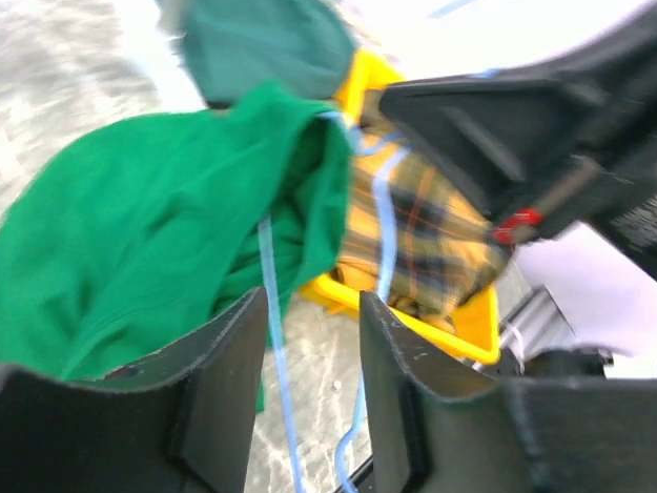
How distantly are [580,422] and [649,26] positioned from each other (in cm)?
17.1

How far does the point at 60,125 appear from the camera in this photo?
1.157ft

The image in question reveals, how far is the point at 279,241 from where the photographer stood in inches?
13.14

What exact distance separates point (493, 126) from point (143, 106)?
35.1cm

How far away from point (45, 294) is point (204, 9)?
13.61 inches

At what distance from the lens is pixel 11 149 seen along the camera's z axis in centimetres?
32.4

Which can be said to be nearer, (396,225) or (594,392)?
(594,392)

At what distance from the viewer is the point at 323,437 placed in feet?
1.220

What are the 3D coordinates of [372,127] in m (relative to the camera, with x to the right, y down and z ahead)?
(0.055, -0.148, 0.515)

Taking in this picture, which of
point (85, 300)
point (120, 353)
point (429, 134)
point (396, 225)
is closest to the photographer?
point (429, 134)

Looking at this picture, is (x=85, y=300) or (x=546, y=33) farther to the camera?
(x=546, y=33)

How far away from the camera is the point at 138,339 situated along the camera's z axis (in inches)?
10.11

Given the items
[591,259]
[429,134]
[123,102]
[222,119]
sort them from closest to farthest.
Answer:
1. [429,134]
2. [222,119]
3. [123,102]
4. [591,259]

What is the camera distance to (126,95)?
401mm

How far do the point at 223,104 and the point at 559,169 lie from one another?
36.1 centimetres

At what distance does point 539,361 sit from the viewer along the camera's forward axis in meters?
0.409

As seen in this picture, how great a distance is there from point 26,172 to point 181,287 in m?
0.170

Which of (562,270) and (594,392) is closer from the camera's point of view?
(594,392)

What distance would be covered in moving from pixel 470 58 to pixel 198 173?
0.541 m

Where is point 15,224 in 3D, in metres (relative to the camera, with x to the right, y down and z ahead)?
(-0.217, -0.015, 0.283)

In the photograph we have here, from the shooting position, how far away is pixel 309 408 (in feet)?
1.233

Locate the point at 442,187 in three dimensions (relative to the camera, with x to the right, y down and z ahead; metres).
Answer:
(0.144, -0.074, 0.521)

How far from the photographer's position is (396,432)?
0.065 meters
